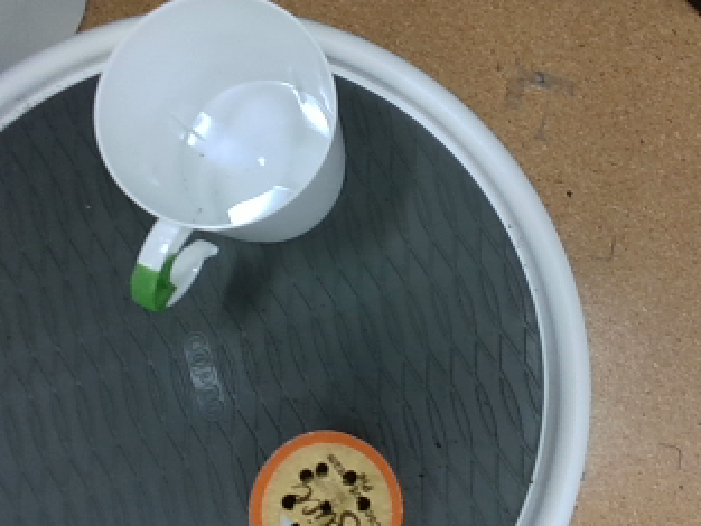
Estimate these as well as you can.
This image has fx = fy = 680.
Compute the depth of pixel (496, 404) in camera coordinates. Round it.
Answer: 27 centimeters
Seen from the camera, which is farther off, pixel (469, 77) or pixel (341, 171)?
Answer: pixel (469, 77)
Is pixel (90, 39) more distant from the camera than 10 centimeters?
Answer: yes
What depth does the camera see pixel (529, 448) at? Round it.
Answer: 27 centimeters
